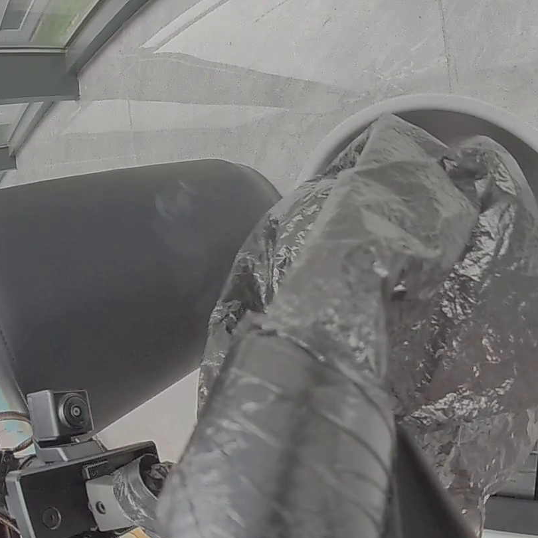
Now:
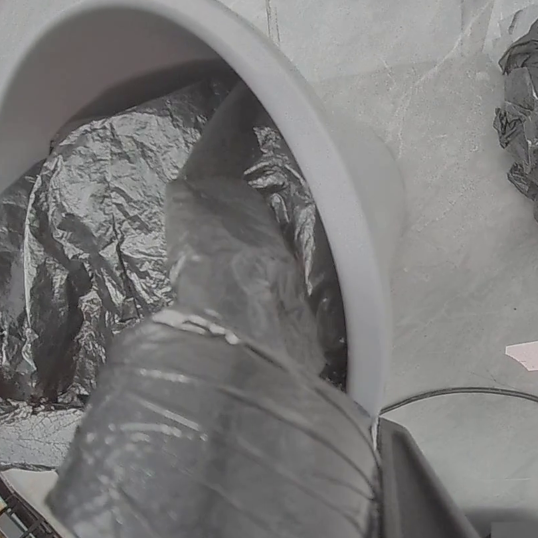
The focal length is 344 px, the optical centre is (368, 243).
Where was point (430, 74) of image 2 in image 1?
out of view
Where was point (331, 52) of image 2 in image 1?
[501, 97]
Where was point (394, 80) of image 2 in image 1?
out of view
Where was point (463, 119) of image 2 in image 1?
out of view
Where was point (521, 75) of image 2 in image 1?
out of view
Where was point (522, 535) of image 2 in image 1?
out of view
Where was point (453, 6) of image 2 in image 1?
out of view
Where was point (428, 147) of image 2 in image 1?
out of view
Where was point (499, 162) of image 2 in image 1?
out of view
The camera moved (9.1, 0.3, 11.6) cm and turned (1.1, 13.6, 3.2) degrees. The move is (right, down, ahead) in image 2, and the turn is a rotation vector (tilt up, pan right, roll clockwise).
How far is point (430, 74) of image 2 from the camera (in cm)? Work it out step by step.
In image 1: out of view, so can't triangulate
Depth ≈ 28.3 cm
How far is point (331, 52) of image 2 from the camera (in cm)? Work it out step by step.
In image 1: (501, 97)
Lens distortion: too large to triangulate
Depth ≈ 29.6 cm
